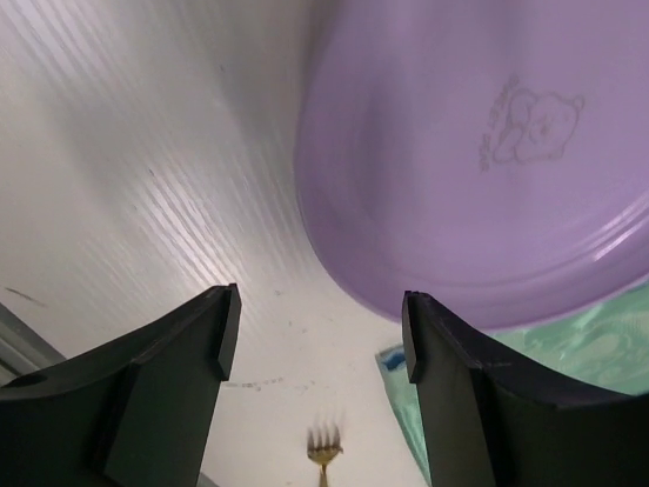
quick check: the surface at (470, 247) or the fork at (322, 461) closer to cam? surface at (470, 247)
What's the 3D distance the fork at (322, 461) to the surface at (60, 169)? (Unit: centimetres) 26.6
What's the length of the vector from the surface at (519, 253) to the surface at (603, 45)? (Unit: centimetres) 9.6
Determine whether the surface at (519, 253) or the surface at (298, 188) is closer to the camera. surface at (298, 188)
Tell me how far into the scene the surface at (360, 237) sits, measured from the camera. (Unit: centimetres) 19.4
